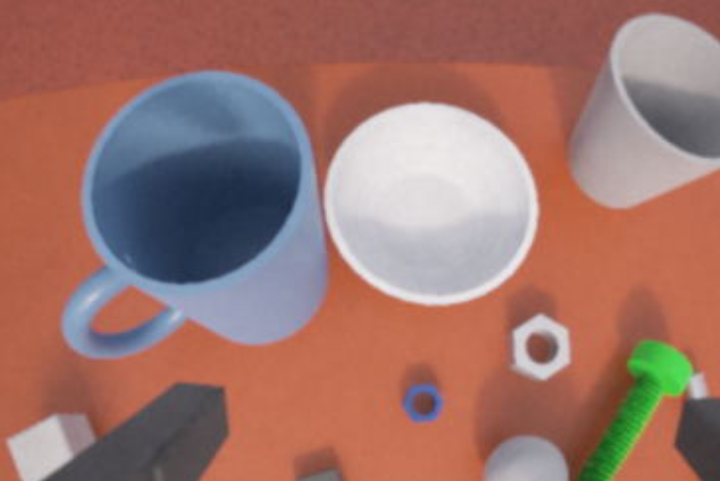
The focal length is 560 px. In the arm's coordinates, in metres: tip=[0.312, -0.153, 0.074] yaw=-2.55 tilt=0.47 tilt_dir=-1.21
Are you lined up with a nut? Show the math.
Nut: pixel (436, 402)
Where the gripper would land: (397, 413)
Gap right in the picture: about 0.017 m
Gap up in the picture: about 0.005 m
Picture right, in the arm's axes = (cos(yaw), sin(yaw)) = (cos(-2.55), sin(-2.55)) = (-0.830, -0.558)
Picture up, in the arm's axes = (-sin(yaw), cos(yaw)) = (0.558, -0.830)
Move = gap right * picture right + gap up * picture up = 0.017 * (-0.830, -0.558) + 0.005 * (0.558, -0.830) = (-0.011, -0.014) m
Goal = tip + move = (0.312, -0.153) + (-0.011, -0.014) = (0.301, -0.167) m
Length of the move = sqrt((-0.011)^2 + (-0.014)^2) = 0.018 m
Lined up (within 0.02 m)? 0.018 < 0.02, so yes
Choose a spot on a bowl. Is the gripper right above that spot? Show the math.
Bowl: pixel (430, 204)
Where the gripper would land: (397, 413)
Gap right in the picture: about 0.012 m
Gap up in the picture: about 0.098 m
Picture right, in the arm's axes = (cos(yaw), sin(yaw)) = (cos(-2.55), sin(-2.55)) = (-0.830, -0.558)
Picture up, in the arm's axes = (-sin(yaw), cos(yaw)) = (0.558, -0.830)
Move = gap right * picture right + gap up * picture up = 0.012 * (-0.830, -0.558) + 0.098 * (0.558, -0.830) = (0.045, -0.088) m
Goal = tip + move = (0.312, -0.153) + (0.045, -0.088) = (0.357, -0.241) m
Length of the move = sqrt(0.045^2 + (-0.088)^2) = 0.099 m
Lined up (within 0.02 m)? 0.099 >= 0.02, so no
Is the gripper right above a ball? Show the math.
Ball: pixel (525, 478)
Where the gripper would land: (397, 413)
Gap right in the picture: about 0.050 m
Gap up in the picture: about -0.025 m
Picture right, in the arm's axes = (cos(yaw), sin(yaw)) = (cos(-2.55), sin(-2.55)) = (-0.830, -0.558)
Picture up, in the arm's axes = (-sin(yaw), cos(yaw)) = (0.558, -0.830)
Move = gap right * picture right + gap up * picture up = 0.050 * (-0.830, -0.558) + (-0.025) * (0.558, -0.830) = (-0.055, -0.007) m
Goal = tip + move = (0.312, -0.153) + (-0.055, -0.007) = (0.257, -0.160) m
Length of the move = sqrt((-0.055)^2 + (-0.007)^2) = 0.055 m
Lined up (within 0.02 m)? 0.055 >= 0.02, so no
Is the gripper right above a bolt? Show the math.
Bolt: pixel (624, 430)
Where the gripper would land: (397, 413)
Gap right in the picture: about 0.101 m
Gap up in the picture: about -0.007 m
Picture right, in the arm's axes = (cos(yaw), sin(yaw)) = (cos(-2.55), sin(-2.55)) = (-0.830, -0.558)
Picture up, in the arm's axes = (-sin(yaw), cos(yaw)) = (0.558, -0.830)
Move = gap right * picture right + gap up * picture up = 0.101 * (-0.830, -0.558) + (-0.007) * (0.558, -0.830) = (-0.088, -0.051) m
Goal = tip + move = (0.312, -0.153) + (-0.088, -0.051) = (0.224, -0.204) m
Length of the move = sqrt((-0.088)^2 + (-0.051)^2) = 0.102 m
Lined up (within 0.02 m)? 0.102 >= 0.02, so no
